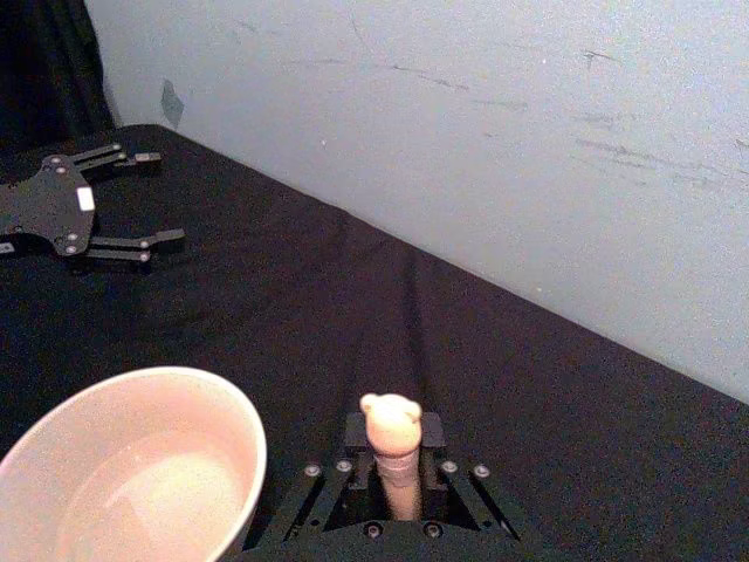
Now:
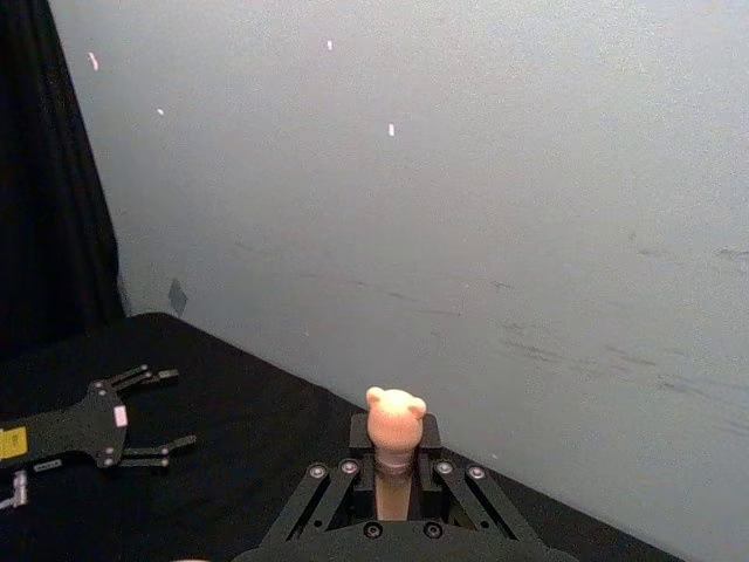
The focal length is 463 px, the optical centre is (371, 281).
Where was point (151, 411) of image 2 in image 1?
[142, 221]
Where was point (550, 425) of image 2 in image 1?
[621, 253]
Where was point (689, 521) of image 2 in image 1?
out of view
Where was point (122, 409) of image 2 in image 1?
[87, 190]
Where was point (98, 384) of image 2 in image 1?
[56, 160]
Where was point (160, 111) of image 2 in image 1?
out of view
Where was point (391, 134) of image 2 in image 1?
out of view
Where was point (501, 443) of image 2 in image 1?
[551, 274]
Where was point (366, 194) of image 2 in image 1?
out of view
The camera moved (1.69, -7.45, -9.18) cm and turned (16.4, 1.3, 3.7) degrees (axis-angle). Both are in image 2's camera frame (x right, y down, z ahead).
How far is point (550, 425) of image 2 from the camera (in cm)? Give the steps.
Match in image 1: (621, 253)
Lens distortion: small
Without the rotation = (621, 253) rotated by (-16.4, -1.3, -3.7) degrees = (614, 371)
Shift in x = 614 - 550 = 64 px
Pixels from centre = 614 - 371 = 243 px
Depth = (focal length * move right - pixels from centre * move ahead) / shift = (463 * 1.69 - 243 * (-9.18)) / 64 = (782.47 - (-2230.74)) / 64 = 3013.21 / 64 = 47.1 cm
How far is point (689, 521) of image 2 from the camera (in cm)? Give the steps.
Match in image 1: out of view, so can't triangulate
Depth ≈ 40.8 cm
